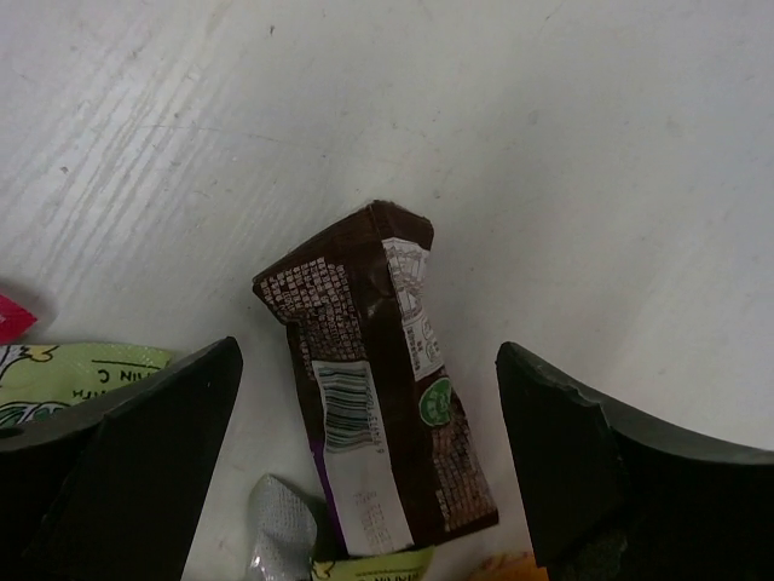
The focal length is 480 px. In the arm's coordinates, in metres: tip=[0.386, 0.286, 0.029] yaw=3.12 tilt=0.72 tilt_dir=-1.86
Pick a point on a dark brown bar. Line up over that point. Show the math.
Dark brown bar: at (405, 454)
Where the gripper would land: (367, 350)
Offset right in the image ≈ 0.011 m
Offset up in the image ≈ -0.032 m
Image right, in the arm's axes = (cos(yaw), sin(yaw)) = (cos(3.12), sin(3.12)) = (-1.000, 0.022)
Image up, in the arm's axes = (-sin(yaw), cos(yaw)) = (-0.022, -1.000)
Move = offset right × image right + offset up × image up = 0.011 × (-1.000, 0.022) + (-0.032) × (-0.022, -1.000) = (-0.010, 0.032) m
Goal = tip + move = (0.386, 0.286) + (-0.010, 0.032) = (0.376, 0.318) m
Distance to move = √((-0.010)² + 0.032²) = 0.034 m
Lined up to begin with (within 0.02 m)? 0.034 ≥ 0.02, so no
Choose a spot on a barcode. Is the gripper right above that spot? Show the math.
Barcode: at (347, 412)
Where the gripper would land: (367, 350)
Offset right in the image ≈ -0.008 m
Offset up in the image ≈ -0.016 m
Image right, in the arm's axes = (cos(yaw), sin(yaw)) = (cos(3.12), sin(3.12)) = (-1.000, 0.022)
Image up, in the arm's axes = (-sin(yaw), cos(yaw)) = (-0.022, -1.000)
Move = offset right × image right + offset up × image up = -0.008 × (-1.000, 0.022) + (-0.016) × (-0.022, -1.000) = (0.008, 0.016) m
Goal = tip + move = (0.386, 0.286) + (0.008, 0.016) = (0.394, 0.302) m
Distance to move = √(0.008² + 0.016²) = 0.018 m
Lined up (within 0.02 m)? 0.018 < 0.02, so yes
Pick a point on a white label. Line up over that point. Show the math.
White label: at (359, 490)
Where the gripper would land: (367, 350)
Offset right in the image ≈ -0.003 m
Offset up in the image ≈ -0.046 m
Image right, in the arm's axes = (cos(yaw), sin(yaw)) = (cos(3.12), sin(3.12)) = (-1.000, 0.022)
Image up, in the arm's axes = (-sin(yaw), cos(yaw)) = (-0.022, -1.000)
Move = offset right × image right + offset up × image up = -0.003 × (-1.000, 0.022) + (-0.046) × (-0.022, -1.000) = (0.004, 0.046) m
Goal = tip + move = (0.386, 0.286) + (0.004, 0.046) = (0.390, 0.332) m
Distance to move = √(0.004² + 0.046²) = 0.046 m
Lined up to begin with (within 0.02 m)? 0.046 ≥ 0.02, so no
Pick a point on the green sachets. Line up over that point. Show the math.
Green sachets: at (85, 363)
Where the gripper would land: (367, 350)
Offset right in the image ≈ -0.083 m
Offset up in the image ≈ -0.001 m
Image right, in the arm's axes = (cos(yaw), sin(yaw)) = (cos(3.12), sin(3.12)) = (-1.000, 0.022)
Image up, in the arm's axes = (-sin(yaw), cos(yaw)) = (-0.022, -1.000)
Move = offset right × image right + offset up × image up = -0.083 × (-1.000, 0.022) + (-0.001) × (-0.022, -1.000) = (0.083, -0.001) m
Goal = tip + move = (0.386, 0.286) + (0.083, -0.001) = (0.469, 0.285) m
Distance to move = √(0.083² + (-0.001)²) = 0.083 m
Lined up to begin with (within 0.02 m)? 0.083 ≥ 0.02, so no
